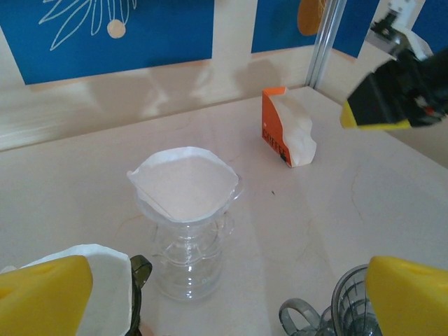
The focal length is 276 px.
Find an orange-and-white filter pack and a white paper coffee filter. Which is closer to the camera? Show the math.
Orange-and-white filter pack: pixel (287, 136), depth ≈ 56.9 cm
White paper coffee filter: pixel (185, 189), depth ≈ 28.7 cm
Depths: 28.7 < 56.9
Closer: white paper coffee filter
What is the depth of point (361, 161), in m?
0.633
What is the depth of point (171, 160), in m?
0.309
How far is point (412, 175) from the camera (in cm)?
60.9
